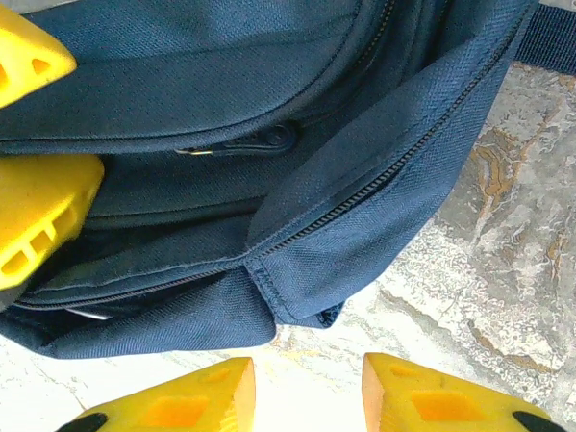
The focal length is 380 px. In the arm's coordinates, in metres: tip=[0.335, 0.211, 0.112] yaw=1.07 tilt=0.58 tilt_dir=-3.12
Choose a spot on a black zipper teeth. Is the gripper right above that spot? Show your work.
Black zipper teeth: at (401, 163)
Spot straight below the gripper: (368, 312)
Error right in the picture: about 0.022 m
Error up in the picture: about 0.059 m
Picture right, in the arm's axes = (cos(yaw), sin(yaw)) = (cos(1.07), sin(1.07)) = (0.480, 0.877)
Picture up, in the arm's axes = (-sin(yaw), cos(yaw)) = (-0.877, 0.480)
Move = error right * picture right + error up * picture up = 0.022 * (0.480, 0.877) + 0.059 * (-0.877, 0.480) = (-0.041, 0.048) m
New position = tip + move = (0.335, 0.211) + (-0.041, 0.048) = (0.294, 0.259) m
Length of the move = sqrt((-0.041)^2 + 0.048^2) = 0.063 m
Lined up (within 0.02 m)? 0.063 >= 0.02, so no
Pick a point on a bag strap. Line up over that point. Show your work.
Bag strap: at (567, 42)
Spot straight below the gripper: (368, 312)
Error right in the picture: about 0.087 m
Error up in the picture: about 0.115 m
Picture right, in the arm's axes = (cos(yaw), sin(yaw)) = (cos(1.07), sin(1.07)) = (0.480, 0.877)
Picture up, in the arm's axes = (-sin(yaw), cos(yaw)) = (-0.877, 0.480)
Move = error right * picture right + error up * picture up = 0.087 * (0.480, 0.877) + 0.115 * (-0.877, 0.480) = (-0.059, 0.131) m
New position = tip + move = (0.335, 0.211) + (-0.059, 0.131) = (0.276, 0.342) m
Length of the move = sqrt((-0.059)^2 + 0.131^2) = 0.144 m
Already lined up (within 0.02 m)? 0.144 >= 0.02, so no
